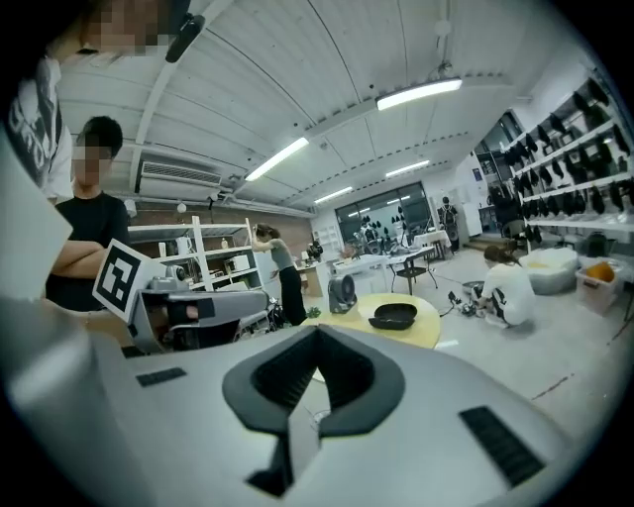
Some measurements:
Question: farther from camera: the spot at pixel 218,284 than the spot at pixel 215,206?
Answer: Nope.

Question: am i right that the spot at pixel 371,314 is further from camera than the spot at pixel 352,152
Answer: Nope.

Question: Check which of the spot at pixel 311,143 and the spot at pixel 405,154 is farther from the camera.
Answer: spot at pixel 405,154

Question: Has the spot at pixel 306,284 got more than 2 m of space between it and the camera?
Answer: Yep.

